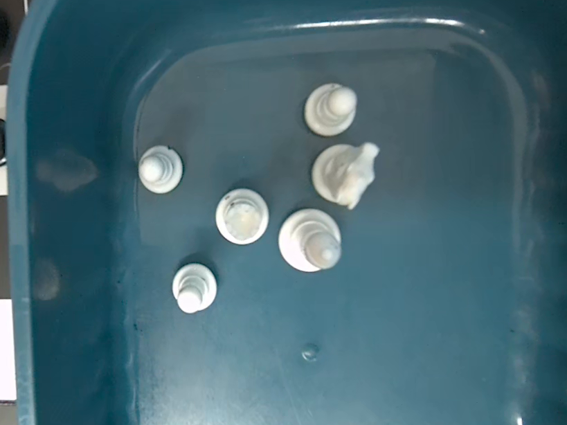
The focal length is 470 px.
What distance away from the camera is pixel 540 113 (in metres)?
0.174

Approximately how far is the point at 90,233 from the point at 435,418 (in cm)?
13.3

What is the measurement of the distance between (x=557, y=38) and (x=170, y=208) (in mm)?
124

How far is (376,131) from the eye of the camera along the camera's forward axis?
17.2 centimetres

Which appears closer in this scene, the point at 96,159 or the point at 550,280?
the point at 96,159

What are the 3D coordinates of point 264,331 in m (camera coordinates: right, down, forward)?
(-0.008, 0.041, 0.174)

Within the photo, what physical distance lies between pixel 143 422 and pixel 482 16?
172 mm

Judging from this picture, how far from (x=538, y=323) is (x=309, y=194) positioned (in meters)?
0.081

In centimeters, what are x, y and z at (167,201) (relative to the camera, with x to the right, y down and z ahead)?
(-4.3, -0.4, 16.6)

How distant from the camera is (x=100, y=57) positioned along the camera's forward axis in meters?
0.132

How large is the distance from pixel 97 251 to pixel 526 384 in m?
0.147

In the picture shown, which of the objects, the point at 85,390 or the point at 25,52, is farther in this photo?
the point at 85,390

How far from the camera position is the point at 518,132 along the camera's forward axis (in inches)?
6.95

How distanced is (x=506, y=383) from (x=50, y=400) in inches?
5.90

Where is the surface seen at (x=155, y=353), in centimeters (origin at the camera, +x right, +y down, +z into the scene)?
(-4.9, 5.0, 17.0)

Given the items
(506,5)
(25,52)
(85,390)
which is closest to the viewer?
(25,52)

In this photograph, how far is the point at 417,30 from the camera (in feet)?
0.557

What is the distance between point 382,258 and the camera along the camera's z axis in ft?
0.578

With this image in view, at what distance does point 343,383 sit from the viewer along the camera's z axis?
178mm

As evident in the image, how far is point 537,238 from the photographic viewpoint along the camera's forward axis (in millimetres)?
178

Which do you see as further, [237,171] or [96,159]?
[237,171]

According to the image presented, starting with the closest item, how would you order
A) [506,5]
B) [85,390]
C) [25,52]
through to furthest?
[25,52], [85,390], [506,5]

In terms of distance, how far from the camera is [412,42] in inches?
6.71
